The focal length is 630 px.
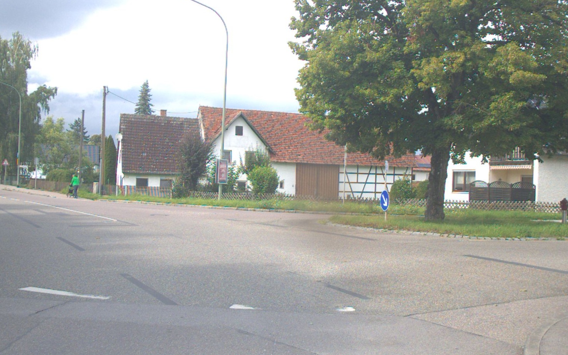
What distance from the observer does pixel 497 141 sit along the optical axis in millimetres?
19083

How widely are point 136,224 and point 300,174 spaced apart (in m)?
39.9

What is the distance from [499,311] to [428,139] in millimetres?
13514

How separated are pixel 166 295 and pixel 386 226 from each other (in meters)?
11.2

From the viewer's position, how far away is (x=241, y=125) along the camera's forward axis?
56924 millimetres

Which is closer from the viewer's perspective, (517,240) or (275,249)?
(275,249)

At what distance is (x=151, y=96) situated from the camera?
75677mm

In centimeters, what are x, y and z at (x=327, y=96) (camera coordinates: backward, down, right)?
(-1956, -238, 135)

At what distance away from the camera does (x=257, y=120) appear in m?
60.6

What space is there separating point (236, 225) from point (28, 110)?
6729 centimetres

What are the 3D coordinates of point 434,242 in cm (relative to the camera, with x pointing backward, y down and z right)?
(-1512, 147, 356)

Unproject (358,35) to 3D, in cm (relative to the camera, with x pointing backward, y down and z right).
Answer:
(-1909, -406, 223)

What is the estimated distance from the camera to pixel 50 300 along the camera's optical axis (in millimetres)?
7712

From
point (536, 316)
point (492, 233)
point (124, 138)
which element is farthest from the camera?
point (124, 138)

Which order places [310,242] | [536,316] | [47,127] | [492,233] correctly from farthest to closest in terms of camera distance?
[47,127] → [492,233] → [310,242] → [536,316]

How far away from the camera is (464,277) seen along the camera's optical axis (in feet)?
32.4

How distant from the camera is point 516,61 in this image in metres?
16.8

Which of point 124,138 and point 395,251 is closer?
point 395,251

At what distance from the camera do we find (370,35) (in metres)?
19.1

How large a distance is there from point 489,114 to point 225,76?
18.0 m

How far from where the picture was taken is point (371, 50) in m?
18.7

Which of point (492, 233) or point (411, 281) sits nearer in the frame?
point (411, 281)

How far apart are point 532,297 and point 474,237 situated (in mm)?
8695
